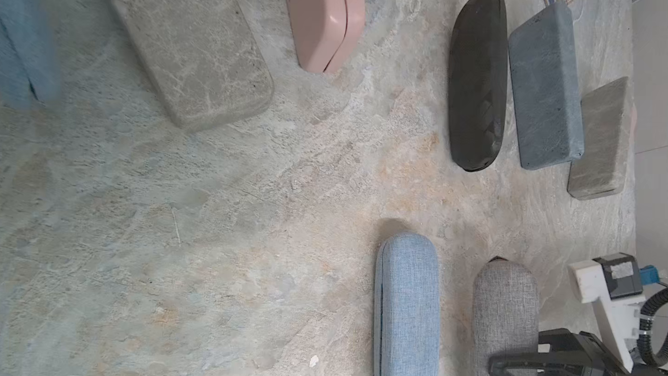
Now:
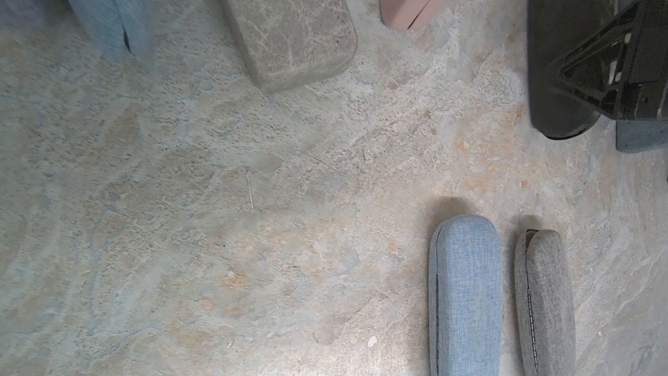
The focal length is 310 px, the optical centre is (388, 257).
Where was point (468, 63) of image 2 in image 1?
[383, 99]
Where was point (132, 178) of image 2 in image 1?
[44, 222]
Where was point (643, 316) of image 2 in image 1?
[563, 308]
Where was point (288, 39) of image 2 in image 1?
[205, 84]
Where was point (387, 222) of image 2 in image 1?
[319, 245]
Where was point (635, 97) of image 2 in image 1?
moved
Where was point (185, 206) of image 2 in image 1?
[105, 246]
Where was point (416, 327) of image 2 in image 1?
[357, 342]
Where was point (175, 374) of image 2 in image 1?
out of view
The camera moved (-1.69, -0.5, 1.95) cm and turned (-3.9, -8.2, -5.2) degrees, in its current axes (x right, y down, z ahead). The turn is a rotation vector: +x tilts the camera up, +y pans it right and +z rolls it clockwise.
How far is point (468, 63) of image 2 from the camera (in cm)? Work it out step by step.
Same point in image 1: (383, 99)
Lens distortion: small, but non-square pixels can throw off triangulation
Depth by eye: about 26.0 cm
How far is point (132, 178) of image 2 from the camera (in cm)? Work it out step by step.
Same point in image 1: (44, 222)
Lens distortion: small
Corrected for the turn = (44, 222) rotated by (3.9, 8.2, 5.2) degrees = (131, 181)
Disparity in y = 181 - 178 = 3 px, too small to triangulate
Depth by eye: about 17.3 cm
